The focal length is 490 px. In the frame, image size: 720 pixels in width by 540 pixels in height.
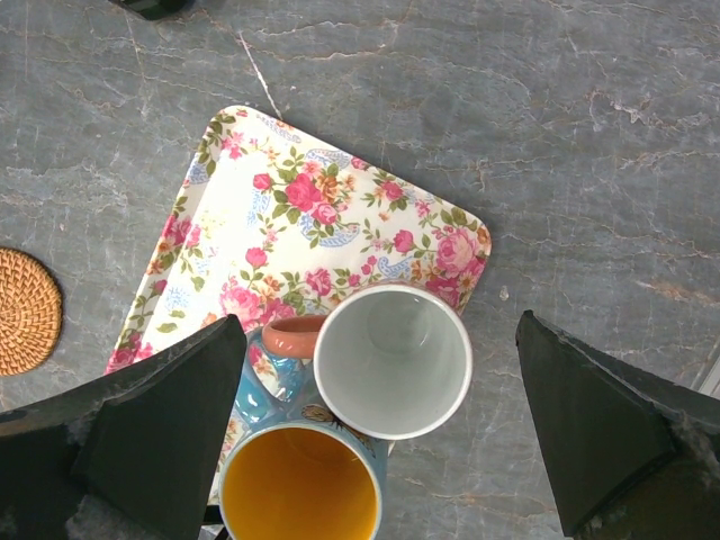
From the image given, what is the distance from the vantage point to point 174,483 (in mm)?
102

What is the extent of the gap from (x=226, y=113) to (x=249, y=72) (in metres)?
0.037

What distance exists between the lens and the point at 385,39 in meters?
0.337

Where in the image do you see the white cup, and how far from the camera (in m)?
(394, 360), 0.333 m

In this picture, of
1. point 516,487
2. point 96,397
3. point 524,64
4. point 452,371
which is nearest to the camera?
point 96,397

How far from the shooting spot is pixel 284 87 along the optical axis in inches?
13.71

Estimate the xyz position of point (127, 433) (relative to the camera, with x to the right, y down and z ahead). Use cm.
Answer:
(-3.9, 2.8, 8.4)

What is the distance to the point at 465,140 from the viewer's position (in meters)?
0.336

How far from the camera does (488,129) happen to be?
0.334m

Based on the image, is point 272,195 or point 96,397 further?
point 272,195

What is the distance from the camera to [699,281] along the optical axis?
0.326 meters

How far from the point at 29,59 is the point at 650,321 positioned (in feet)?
1.606

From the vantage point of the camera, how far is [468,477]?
35.9cm

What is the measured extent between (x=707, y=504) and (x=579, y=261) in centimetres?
29.8

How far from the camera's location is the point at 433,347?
0.320 m

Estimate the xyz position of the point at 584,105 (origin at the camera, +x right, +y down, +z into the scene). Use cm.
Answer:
(15.4, -11.3, 32.5)

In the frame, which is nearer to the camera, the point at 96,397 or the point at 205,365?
the point at 96,397

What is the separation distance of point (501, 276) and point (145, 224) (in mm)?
264
